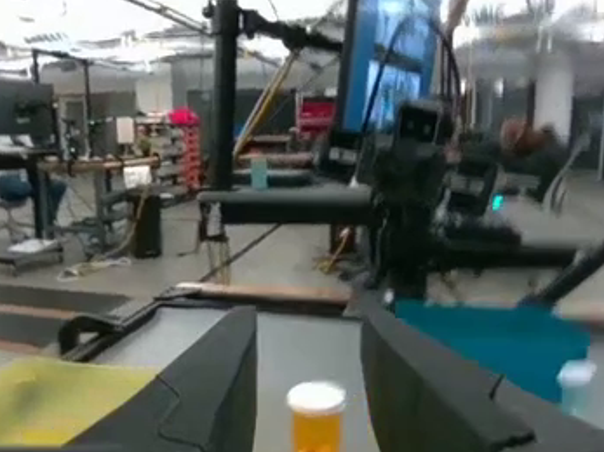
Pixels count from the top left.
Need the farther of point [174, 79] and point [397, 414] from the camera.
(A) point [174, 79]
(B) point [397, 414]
A
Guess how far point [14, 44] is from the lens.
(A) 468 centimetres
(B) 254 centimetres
A
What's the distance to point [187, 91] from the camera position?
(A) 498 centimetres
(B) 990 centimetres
A
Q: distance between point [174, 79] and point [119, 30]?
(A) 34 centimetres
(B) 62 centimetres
B
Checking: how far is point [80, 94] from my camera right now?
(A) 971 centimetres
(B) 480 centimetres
B
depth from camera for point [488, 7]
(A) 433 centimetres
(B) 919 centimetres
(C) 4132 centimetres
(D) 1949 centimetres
A
